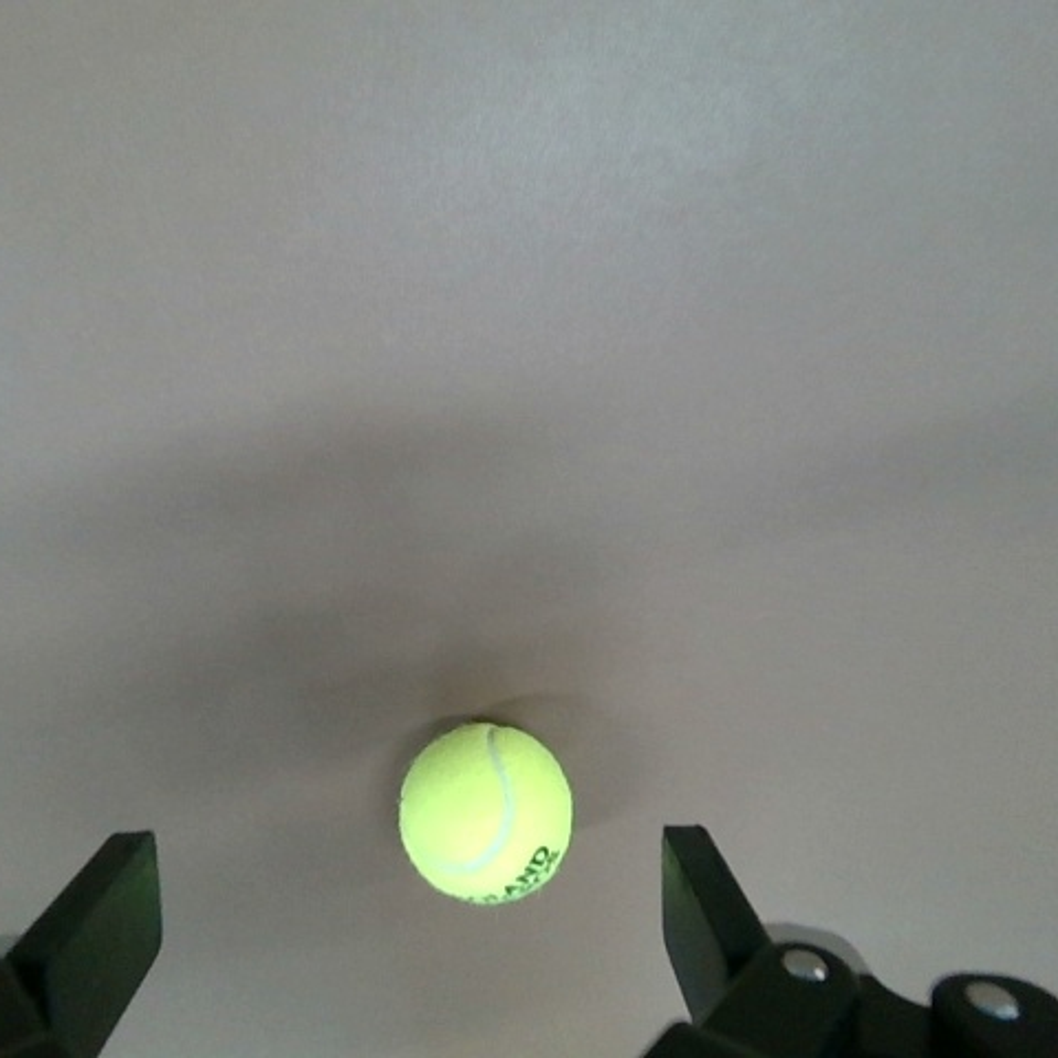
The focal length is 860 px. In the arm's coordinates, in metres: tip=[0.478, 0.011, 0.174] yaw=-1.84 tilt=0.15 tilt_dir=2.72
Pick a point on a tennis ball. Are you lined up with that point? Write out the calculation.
Tennis ball: at (486, 807)
Spot straight below the gripper: (445, 568)
Gap right in the picture ≈ 0.014 m
Gap up in the picture ≈ -0.074 m
Picture right, in the arm's axes = (cos(yaw), sin(yaw)) = (cos(-1.84), sin(-1.84)) = (-0.266, -0.964)
Picture up, in the arm's axes = (-sin(yaw), cos(yaw)) = (0.964, -0.266)
Move = gap right × picture right + gap up × picture up = 0.014 × (-0.266, -0.964) + (-0.074) × (0.964, -0.266) = (-0.075, 0.006) m
Goal = tip + move = (0.478, 0.011) + (-0.075, 0.006) = (0.403, 0.017) m
Length of the move = √((-0.075)² + 0.006²) = 0.075 m
Lined up (within 0.02 m)? 0.075 ≥ 0.02, so no
